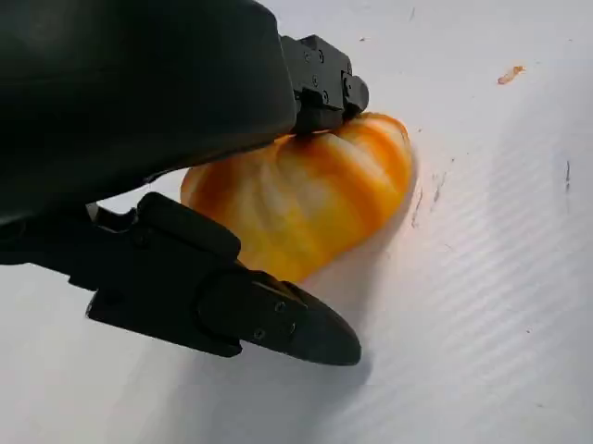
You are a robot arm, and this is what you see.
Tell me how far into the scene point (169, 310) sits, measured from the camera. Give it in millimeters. Depth: 83 mm.
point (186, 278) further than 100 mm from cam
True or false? false
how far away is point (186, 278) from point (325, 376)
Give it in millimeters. About 73 mm.
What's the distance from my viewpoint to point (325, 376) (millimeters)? 132 mm.
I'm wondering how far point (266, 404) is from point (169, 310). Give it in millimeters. It comes to 72 mm.
